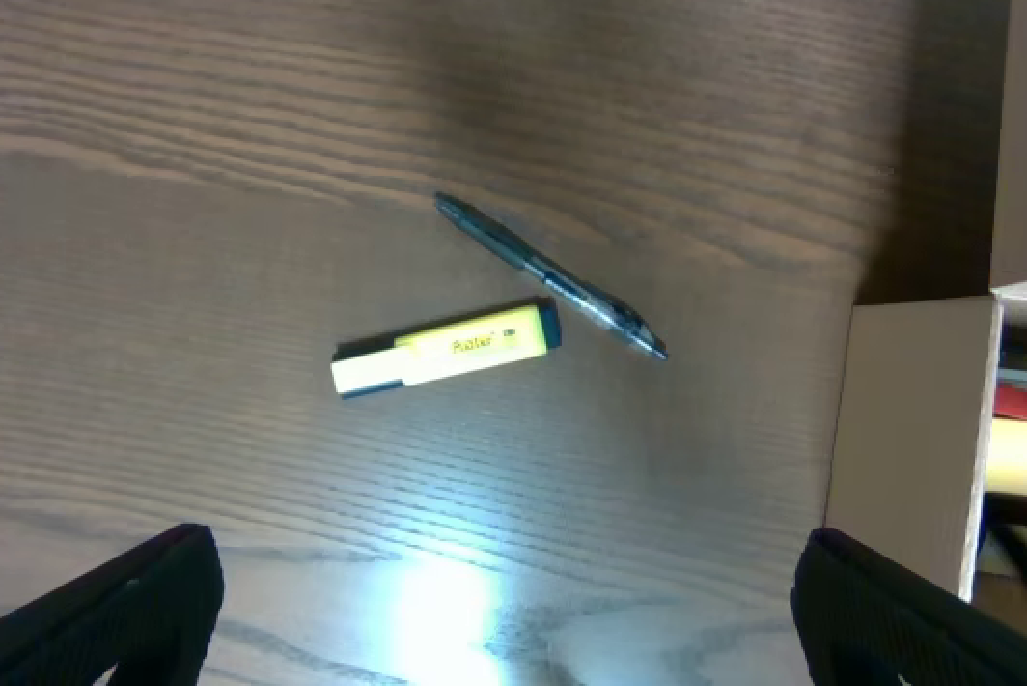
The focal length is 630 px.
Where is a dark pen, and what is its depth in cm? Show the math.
Location: (551, 279)
Opposite edges: (435, 199), (665, 348)
Size in the image = sqrt((665 - 435)^2 + (348 - 199)^2) = 274 px
Physical size ≈ 14.3 cm
Distance = focal length * physical size / size in the image = 630 * 14.3 / 274 = 32.9 cm
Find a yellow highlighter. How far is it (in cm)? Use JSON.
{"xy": [444, 352], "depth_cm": 31.7}
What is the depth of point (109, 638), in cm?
7.1
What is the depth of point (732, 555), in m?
0.34
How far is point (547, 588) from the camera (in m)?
0.34
